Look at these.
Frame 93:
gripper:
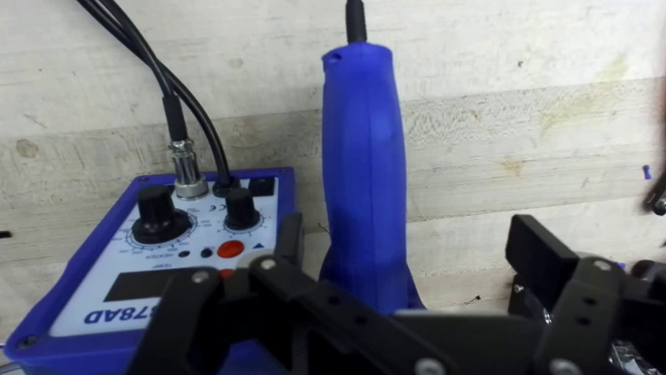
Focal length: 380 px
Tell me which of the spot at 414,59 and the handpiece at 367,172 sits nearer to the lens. The handpiece at 367,172 sits closer.
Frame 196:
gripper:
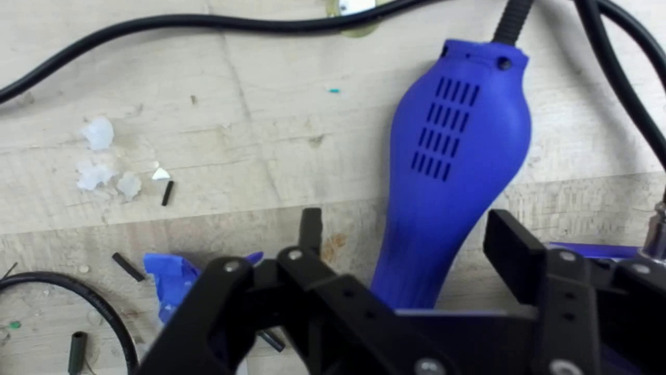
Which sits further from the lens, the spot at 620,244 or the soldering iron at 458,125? the spot at 620,244
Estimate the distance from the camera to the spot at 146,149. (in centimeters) It's roughly 19.2 cm from the lens.
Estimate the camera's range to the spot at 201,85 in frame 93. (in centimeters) Depth: 22.5 cm.
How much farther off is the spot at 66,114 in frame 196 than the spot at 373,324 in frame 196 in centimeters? 10.4 cm, approximately.
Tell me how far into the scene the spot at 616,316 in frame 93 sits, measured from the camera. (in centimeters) Roughly 8.9 cm from the viewpoint.
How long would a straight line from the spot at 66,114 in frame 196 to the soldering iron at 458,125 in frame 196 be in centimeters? Close to 18.4 cm.
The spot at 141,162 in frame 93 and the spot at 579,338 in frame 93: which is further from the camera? I'd go with the spot at 141,162 in frame 93.
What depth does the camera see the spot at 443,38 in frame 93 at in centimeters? Roughly 22.7 cm.
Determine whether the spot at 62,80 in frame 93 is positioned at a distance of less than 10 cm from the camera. No
